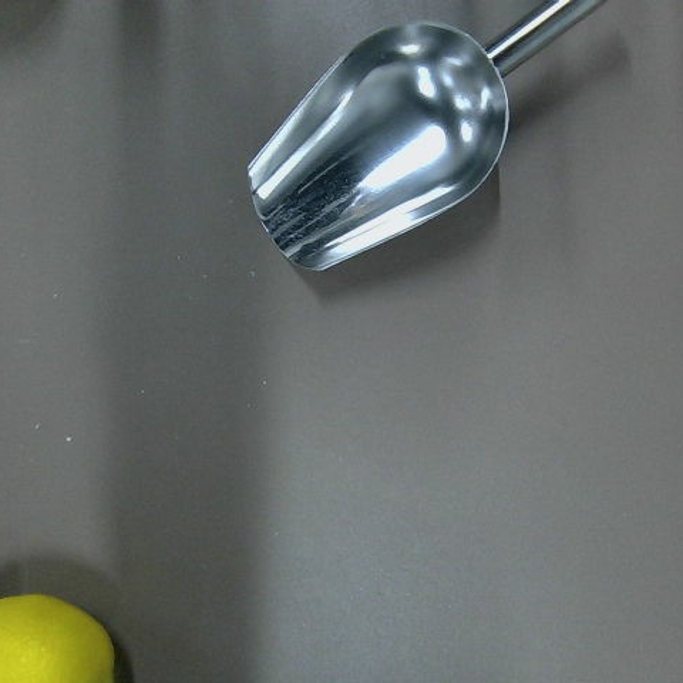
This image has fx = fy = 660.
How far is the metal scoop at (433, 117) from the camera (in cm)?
33.9
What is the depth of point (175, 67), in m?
0.377
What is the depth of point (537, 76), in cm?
37.2
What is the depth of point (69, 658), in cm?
33.2
